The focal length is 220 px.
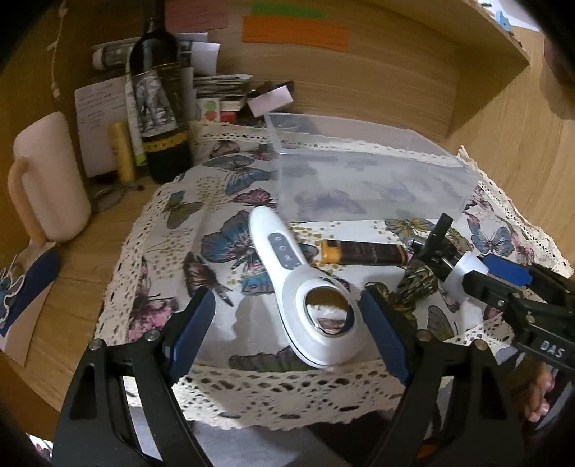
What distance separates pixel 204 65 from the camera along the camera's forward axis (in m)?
0.238

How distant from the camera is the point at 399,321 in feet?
0.254

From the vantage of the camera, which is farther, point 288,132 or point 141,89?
point 288,132

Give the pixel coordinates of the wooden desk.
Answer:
(83, 273)

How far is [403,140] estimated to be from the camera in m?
0.325

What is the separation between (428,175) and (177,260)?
24.8 centimetres

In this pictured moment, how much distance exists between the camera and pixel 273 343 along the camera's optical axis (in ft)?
0.399

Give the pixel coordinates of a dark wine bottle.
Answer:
(160, 93)

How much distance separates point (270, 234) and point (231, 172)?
14.1 centimetres

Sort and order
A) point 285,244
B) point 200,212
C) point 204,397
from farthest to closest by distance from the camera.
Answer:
point 200,212 > point 285,244 > point 204,397

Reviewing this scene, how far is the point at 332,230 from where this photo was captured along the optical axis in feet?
0.675

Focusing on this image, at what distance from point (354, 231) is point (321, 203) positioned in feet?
0.140

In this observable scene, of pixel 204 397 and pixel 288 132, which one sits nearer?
pixel 204 397

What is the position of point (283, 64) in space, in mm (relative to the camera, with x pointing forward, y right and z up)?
(333, -7, 319)

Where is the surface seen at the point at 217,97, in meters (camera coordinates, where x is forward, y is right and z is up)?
(0.273, -0.103, 0.200)

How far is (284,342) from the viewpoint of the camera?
0.122 metres

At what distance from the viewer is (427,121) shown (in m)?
0.417

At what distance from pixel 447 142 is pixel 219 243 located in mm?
601

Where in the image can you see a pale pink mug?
(47,180)

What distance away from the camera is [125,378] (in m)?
0.085
